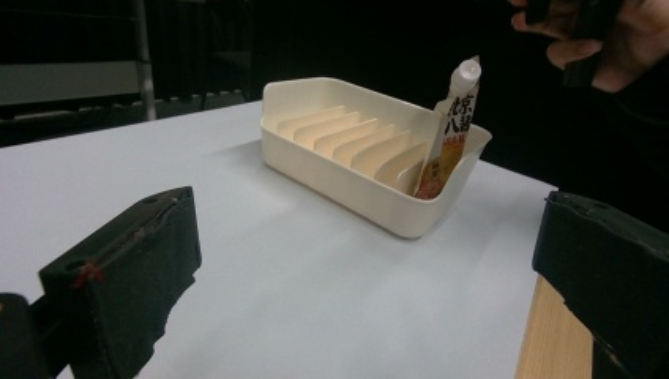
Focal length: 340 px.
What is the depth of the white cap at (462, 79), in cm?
26.6
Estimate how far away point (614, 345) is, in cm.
6.0
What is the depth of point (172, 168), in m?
0.377
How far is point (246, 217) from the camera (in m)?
0.323
